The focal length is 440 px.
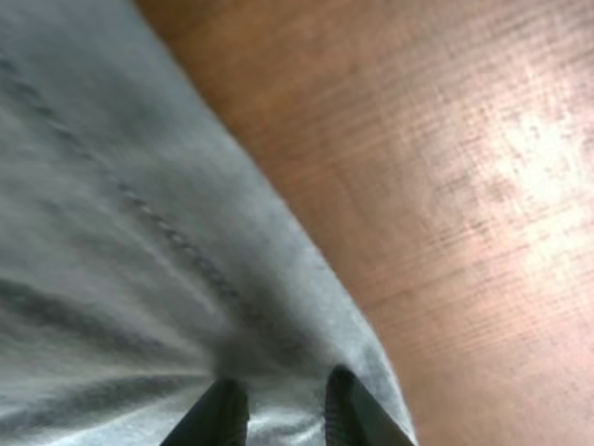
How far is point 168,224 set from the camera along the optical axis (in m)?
0.073

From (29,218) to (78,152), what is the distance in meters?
0.015

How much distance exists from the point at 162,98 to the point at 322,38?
0.077ft

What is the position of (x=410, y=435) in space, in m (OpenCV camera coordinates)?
(0.030, 0.057, 0.117)

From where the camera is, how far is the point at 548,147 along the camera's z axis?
73 mm

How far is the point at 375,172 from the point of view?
0.072 metres

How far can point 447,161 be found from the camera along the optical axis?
0.072 m

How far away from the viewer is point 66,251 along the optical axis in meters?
0.074

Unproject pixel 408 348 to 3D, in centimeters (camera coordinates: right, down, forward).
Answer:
(2.5, 2.8, 9.8)

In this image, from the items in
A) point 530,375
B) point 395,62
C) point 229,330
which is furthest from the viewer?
point 530,375

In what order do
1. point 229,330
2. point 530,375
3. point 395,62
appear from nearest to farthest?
point 395,62 < point 229,330 < point 530,375

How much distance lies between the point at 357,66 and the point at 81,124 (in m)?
0.040

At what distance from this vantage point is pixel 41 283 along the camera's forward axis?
7.6 centimetres

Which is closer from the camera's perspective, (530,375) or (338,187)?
(338,187)

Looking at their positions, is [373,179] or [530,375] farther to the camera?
[530,375]

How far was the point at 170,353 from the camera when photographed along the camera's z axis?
88 millimetres

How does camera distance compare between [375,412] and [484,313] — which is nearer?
[375,412]

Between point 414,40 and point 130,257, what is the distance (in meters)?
0.056

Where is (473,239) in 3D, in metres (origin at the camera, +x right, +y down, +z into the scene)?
(0.032, 0.003, 0.082)

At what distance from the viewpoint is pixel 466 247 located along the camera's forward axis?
83 mm

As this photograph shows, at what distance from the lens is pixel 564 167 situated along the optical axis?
75mm

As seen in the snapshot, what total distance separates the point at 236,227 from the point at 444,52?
0.041 metres
